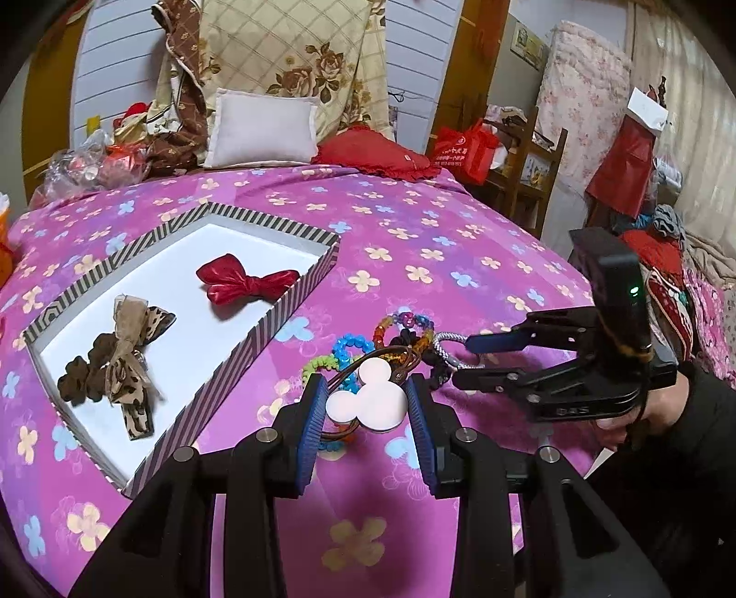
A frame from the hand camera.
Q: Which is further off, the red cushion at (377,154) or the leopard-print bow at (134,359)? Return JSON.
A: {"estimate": "red cushion"}
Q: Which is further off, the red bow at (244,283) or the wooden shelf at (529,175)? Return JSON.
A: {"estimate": "wooden shelf"}
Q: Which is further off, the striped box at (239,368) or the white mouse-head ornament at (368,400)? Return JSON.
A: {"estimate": "striped box"}
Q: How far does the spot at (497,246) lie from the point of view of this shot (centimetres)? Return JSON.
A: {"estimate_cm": 53.9}
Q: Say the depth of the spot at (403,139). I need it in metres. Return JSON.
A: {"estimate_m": 1.269}
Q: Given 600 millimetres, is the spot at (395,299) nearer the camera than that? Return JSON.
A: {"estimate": true}
